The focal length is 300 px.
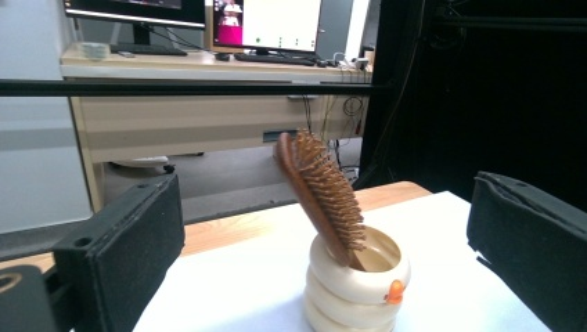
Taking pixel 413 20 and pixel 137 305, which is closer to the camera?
pixel 137 305

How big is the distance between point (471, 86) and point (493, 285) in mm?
1186

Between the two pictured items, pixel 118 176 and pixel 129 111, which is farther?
pixel 118 176

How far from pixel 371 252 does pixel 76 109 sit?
4.169 feet

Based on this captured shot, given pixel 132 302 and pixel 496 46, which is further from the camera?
pixel 496 46

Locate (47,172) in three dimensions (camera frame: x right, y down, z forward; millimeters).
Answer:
(-960, 24, 1160)

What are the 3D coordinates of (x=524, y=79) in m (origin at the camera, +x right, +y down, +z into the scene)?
(0.885, -0.334, 1.148)

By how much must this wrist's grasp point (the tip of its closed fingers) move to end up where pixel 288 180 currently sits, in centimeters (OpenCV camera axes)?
(-1.4, 0.4, 11.8)

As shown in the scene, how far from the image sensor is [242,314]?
333 millimetres

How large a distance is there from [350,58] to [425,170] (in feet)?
2.847

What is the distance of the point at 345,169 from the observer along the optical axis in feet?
6.890

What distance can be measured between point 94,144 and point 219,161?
0.938m

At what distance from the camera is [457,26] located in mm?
1298

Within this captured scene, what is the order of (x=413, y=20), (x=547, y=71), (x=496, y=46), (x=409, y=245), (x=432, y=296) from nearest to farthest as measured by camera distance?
(x=432, y=296) → (x=409, y=245) → (x=547, y=71) → (x=496, y=46) → (x=413, y=20)

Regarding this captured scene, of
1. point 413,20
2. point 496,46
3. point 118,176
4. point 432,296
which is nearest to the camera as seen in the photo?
point 432,296

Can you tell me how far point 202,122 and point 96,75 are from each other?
1.491 feet

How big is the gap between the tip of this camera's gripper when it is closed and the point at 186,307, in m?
0.296

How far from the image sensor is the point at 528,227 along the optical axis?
0.072 metres

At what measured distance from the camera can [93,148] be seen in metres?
1.238

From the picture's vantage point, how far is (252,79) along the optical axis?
1.401 metres

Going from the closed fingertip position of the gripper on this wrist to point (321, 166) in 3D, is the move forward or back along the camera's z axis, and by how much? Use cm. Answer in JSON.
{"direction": "forward", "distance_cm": 13.2}

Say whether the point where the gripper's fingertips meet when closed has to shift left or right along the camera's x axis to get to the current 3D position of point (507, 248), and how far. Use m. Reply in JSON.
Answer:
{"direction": "right", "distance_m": 0.046}

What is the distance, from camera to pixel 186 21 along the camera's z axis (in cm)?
153.9

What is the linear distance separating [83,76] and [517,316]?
53.42 inches

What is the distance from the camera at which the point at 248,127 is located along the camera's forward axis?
1.537 metres

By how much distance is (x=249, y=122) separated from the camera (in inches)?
60.05

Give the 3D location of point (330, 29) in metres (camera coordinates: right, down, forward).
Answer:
(0.540, -2.054, 4.506)
